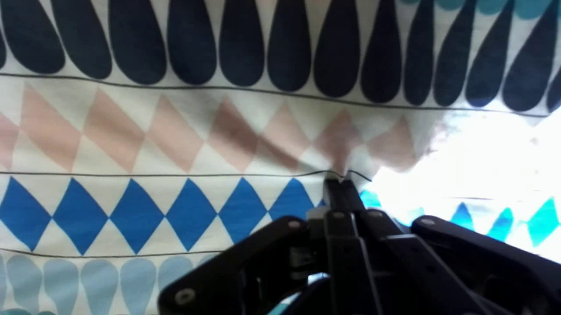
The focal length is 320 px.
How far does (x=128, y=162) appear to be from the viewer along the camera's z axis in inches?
6.06

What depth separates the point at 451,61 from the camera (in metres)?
0.138

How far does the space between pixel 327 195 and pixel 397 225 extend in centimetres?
4.0

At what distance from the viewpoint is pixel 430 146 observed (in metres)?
0.153

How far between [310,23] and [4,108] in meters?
0.136

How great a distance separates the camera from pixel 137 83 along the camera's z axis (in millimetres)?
138

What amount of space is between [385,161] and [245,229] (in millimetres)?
81

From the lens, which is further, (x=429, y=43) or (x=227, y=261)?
(x=429, y=43)

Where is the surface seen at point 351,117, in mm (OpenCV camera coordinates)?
(32, -20, 148)

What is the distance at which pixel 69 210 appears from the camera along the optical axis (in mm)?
165

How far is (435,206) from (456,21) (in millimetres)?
92

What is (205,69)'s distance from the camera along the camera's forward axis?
0.445 feet

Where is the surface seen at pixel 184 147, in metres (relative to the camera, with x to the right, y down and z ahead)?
(-0.046, -0.006, 0.151)

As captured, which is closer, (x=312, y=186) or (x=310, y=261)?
(x=310, y=261)

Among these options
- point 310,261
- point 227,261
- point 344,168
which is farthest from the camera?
point 344,168

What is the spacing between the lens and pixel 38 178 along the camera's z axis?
15.5 cm

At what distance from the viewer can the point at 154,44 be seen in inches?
5.18

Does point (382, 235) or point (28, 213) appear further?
point (28, 213)

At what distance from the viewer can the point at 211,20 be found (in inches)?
5.05

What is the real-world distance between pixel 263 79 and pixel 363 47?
0.145 feet

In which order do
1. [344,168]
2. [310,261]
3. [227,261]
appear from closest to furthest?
[227,261] → [310,261] → [344,168]

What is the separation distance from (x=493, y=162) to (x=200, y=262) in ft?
0.541

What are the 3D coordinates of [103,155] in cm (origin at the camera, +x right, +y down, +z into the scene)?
(-8.4, -0.2, 15.1)
